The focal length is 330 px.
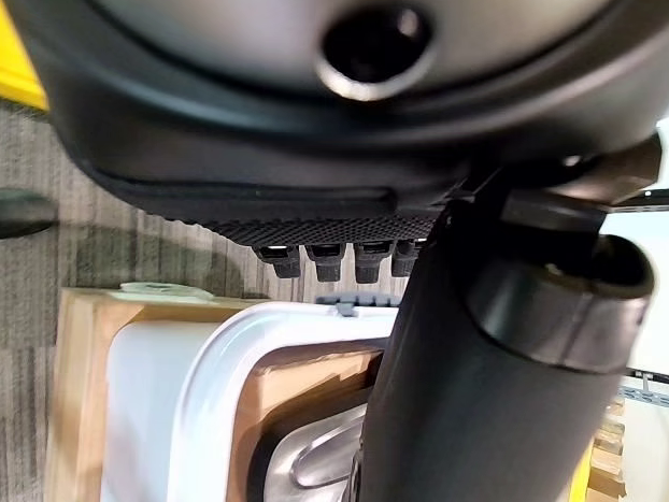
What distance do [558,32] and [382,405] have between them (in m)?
0.079

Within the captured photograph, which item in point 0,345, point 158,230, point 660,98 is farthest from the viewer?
point 158,230

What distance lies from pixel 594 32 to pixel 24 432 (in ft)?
2.625

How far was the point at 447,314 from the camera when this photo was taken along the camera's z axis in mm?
64

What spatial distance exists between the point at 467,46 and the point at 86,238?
69.2 centimetres

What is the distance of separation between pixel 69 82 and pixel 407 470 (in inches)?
3.74

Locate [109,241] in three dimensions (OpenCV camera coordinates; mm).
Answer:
(-399, -16, 602)

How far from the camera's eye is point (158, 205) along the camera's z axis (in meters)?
0.069

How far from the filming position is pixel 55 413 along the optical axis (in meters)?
0.476

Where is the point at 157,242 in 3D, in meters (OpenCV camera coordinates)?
(-0.345, -0.015, 0.658)

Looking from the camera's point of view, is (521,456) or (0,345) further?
(0,345)

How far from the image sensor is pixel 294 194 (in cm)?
6.4

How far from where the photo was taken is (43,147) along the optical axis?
52.9 cm

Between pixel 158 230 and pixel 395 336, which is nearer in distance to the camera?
pixel 395 336

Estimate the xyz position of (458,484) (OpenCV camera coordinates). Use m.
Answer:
(0.027, 0.051, 0.068)

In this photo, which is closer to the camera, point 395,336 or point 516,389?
point 516,389

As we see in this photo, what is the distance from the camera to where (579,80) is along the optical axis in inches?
1.58

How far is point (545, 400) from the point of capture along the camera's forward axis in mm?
58

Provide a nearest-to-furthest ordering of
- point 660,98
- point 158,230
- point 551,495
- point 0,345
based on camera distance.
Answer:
point 660,98
point 551,495
point 0,345
point 158,230

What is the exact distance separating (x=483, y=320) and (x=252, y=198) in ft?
0.164

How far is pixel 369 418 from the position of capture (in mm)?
87

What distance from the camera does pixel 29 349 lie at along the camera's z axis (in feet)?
1.755
